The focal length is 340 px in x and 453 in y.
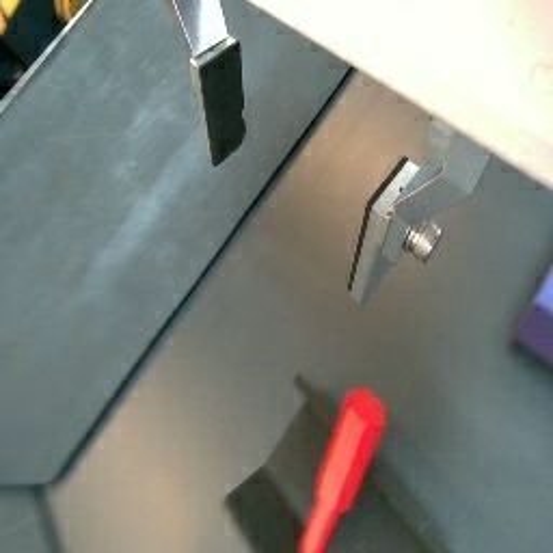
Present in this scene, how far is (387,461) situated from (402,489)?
0.02m

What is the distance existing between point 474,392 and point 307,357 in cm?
12.5

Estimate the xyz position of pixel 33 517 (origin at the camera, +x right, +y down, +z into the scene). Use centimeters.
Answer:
(-22.0, 16.9, 31.1)

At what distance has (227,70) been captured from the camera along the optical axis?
0.14 metres

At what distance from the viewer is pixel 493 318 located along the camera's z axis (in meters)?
0.25

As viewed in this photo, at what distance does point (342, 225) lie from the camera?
32.0 cm

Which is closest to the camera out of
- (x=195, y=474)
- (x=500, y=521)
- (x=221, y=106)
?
(x=221, y=106)

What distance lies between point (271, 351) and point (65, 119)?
0.817 feet

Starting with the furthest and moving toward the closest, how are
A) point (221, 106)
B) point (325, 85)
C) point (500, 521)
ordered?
point (325, 85) > point (500, 521) > point (221, 106)

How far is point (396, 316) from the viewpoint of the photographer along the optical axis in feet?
0.91

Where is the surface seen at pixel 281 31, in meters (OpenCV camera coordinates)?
(0.012, -0.195, 0.355)

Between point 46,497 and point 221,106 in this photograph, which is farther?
point 46,497

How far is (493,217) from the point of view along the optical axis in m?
0.28

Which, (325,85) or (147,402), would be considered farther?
(325,85)

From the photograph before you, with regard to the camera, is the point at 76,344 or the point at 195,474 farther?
the point at 76,344

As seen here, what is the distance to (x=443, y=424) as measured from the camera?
0.24 m

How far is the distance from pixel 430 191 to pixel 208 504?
0.26 meters

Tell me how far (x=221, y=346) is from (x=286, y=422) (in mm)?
83

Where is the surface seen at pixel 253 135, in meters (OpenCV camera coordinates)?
(-0.017, -0.111, 0.352)

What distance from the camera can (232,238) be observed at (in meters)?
0.36

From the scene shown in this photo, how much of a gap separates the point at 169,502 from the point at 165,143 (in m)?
0.25

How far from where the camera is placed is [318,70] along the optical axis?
14.46 inches

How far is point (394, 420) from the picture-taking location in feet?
0.82
